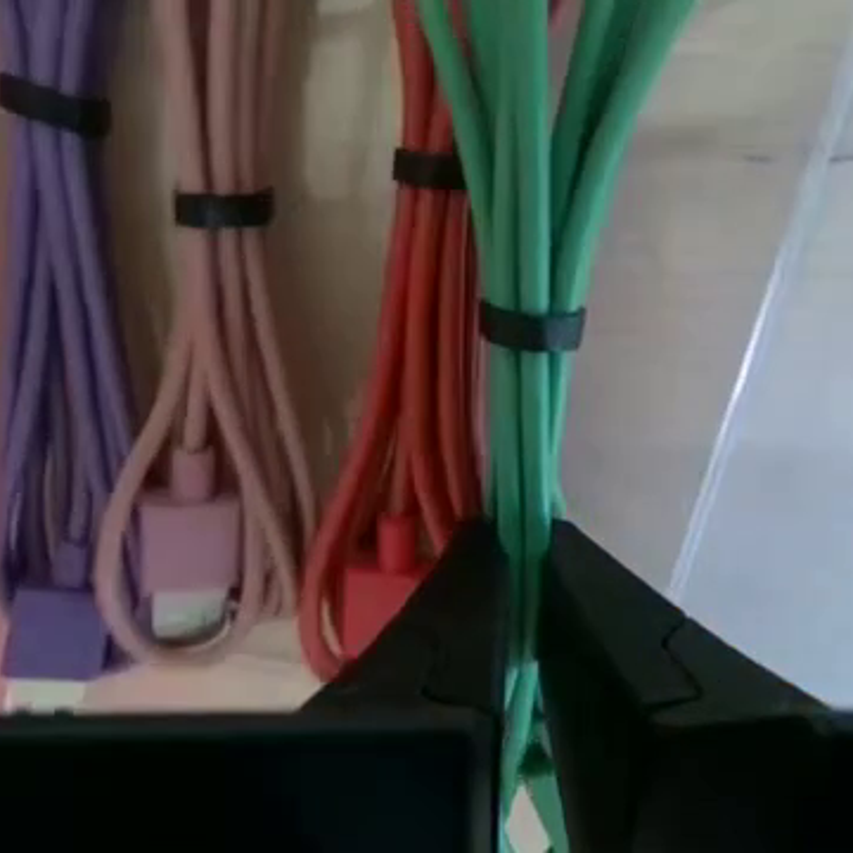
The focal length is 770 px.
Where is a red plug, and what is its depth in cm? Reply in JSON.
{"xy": [382, 579], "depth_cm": 11.4}
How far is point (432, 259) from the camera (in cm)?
10.4
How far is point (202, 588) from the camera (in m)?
0.124
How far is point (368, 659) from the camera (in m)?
0.067
